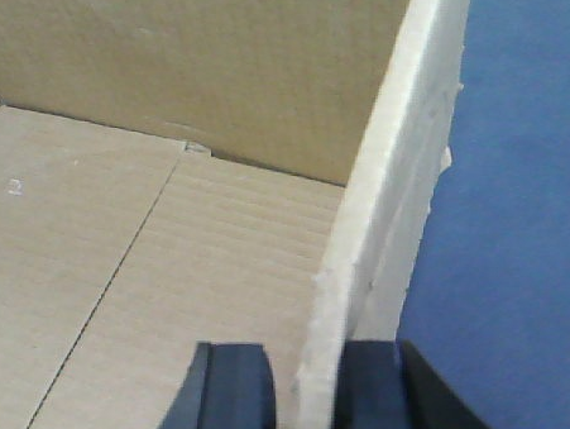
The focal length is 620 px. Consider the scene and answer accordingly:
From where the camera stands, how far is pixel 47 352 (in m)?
0.31

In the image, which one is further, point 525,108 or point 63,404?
point 525,108

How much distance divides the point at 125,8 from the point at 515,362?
13.17 inches

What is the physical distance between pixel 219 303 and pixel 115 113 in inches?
5.41

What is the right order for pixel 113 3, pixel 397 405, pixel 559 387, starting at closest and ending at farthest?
pixel 397 405, pixel 113 3, pixel 559 387

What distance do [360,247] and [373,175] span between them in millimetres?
13

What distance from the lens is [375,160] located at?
0.10 metres

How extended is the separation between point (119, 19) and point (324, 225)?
0.14 m

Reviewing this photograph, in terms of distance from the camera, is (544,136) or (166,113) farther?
(544,136)

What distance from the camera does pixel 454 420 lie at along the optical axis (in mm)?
82

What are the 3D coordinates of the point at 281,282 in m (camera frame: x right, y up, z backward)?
(-0.002, -0.034, -0.315)

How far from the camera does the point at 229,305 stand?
31.1 centimetres

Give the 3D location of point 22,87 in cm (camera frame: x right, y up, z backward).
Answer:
(-16.0, 7.7, -38.7)

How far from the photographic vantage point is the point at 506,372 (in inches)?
16.78

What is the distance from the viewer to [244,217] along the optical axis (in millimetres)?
339

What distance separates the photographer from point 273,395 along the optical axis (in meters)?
0.09

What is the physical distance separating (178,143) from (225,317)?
0.12 m

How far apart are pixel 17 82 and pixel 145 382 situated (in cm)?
20.6

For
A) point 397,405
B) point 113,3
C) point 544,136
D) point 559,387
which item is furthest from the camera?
point 544,136

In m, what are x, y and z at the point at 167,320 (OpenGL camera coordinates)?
(-0.058, -0.053, -0.311)

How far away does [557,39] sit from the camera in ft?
2.02

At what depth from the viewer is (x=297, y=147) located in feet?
1.08

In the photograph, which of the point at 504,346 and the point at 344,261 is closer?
the point at 344,261
